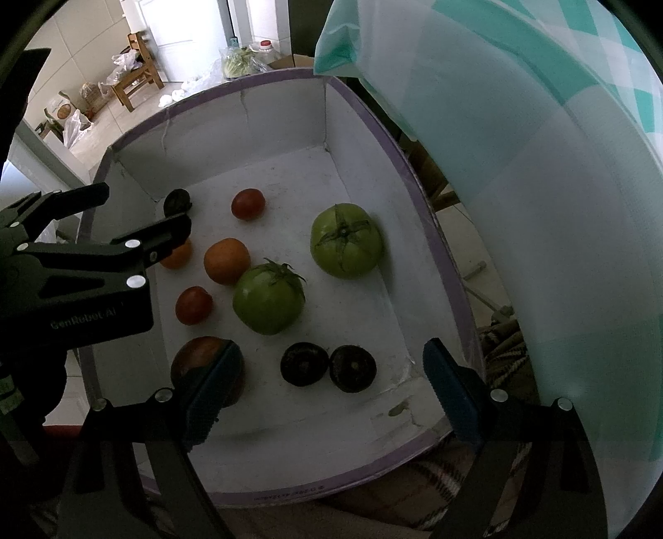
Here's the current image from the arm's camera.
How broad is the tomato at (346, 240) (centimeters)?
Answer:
5.7 cm
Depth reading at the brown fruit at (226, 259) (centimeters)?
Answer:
21.1 cm
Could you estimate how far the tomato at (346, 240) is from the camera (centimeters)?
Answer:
19.7 cm
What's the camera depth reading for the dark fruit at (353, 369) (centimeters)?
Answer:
19.4 cm
